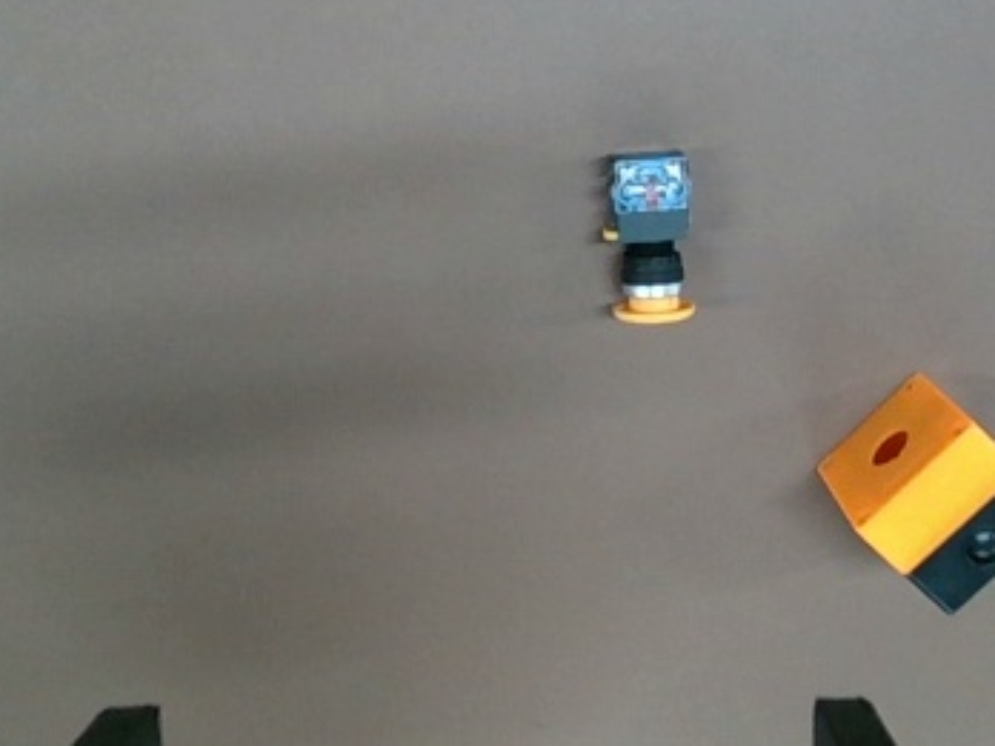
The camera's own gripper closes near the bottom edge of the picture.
To line the hand up with the yellow-capped button located at (647,235), how far left or right, and how far up or down?
Options: right by 0.053 metres and down by 0.058 metres | left by 0.053 metres and down by 0.058 metres | right by 0.053 metres and up by 0.058 metres | left by 0.053 metres and up by 0.058 metres
right by 0.053 metres and up by 0.058 metres
How far to go forward till I'm level with the yellow-capped button located at (647,235)?
Options: 0.347 metres | 0.716 metres
0.347 metres
